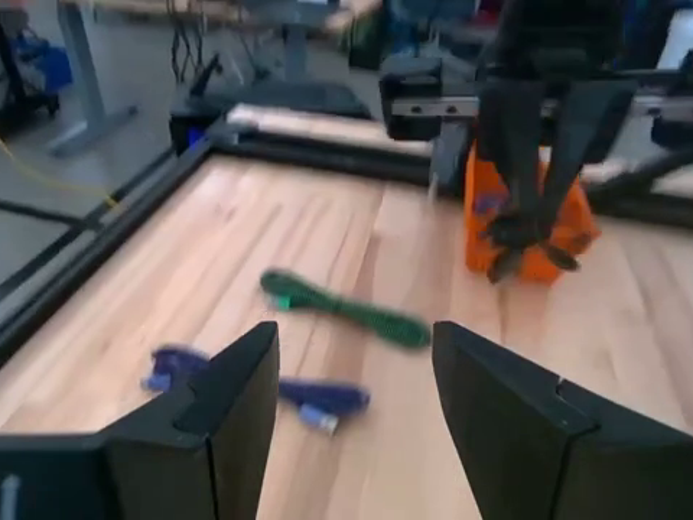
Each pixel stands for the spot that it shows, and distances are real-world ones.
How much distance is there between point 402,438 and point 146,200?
38.9 centimetres

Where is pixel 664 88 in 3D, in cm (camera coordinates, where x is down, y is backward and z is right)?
(-8.6, -24.4, 16.0)

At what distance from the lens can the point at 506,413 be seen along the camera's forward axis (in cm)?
7.5

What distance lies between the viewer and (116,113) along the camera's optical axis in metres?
2.984

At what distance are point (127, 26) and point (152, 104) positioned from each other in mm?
2151

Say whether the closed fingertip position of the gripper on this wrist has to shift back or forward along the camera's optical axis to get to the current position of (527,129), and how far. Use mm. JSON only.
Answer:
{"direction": "forward", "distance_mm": 129}

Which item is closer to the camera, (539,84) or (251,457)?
(251,457)

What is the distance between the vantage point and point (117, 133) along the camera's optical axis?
2.798m

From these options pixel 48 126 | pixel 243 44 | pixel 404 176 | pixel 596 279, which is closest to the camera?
pixel 596 279

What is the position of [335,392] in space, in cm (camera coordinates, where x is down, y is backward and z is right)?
(9.8, -34.7, -0.9)

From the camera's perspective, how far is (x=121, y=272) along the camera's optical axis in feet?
1.478

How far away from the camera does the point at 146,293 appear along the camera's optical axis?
429 mm

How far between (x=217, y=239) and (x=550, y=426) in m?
0.476

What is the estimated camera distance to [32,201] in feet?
7.022

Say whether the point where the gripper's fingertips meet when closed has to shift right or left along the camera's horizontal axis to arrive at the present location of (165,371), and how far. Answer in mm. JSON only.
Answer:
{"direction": "left", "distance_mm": 143}

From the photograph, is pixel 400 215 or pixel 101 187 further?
pixel 101 187

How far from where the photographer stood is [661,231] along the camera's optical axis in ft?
1.910

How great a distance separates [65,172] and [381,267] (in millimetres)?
2469

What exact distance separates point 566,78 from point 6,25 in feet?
11.083

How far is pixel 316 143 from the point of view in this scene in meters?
0.679

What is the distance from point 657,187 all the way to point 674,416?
38.4 centimetres

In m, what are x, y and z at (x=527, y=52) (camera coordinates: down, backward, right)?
(-0.108, -0.249, 0.094)

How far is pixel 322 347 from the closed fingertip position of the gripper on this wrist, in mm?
293

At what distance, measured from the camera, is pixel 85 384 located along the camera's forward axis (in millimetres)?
346

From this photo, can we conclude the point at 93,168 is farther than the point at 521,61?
Yes

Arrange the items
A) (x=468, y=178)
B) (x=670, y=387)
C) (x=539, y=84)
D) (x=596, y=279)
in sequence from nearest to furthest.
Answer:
1. (x=539, y=84)
2. (x=670, y=387)
3. (x=596, y=279)
4. (x=468, y=178)

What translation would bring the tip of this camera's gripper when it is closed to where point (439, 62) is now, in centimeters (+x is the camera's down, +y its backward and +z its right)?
(-12.8, -15.0, 4.7)
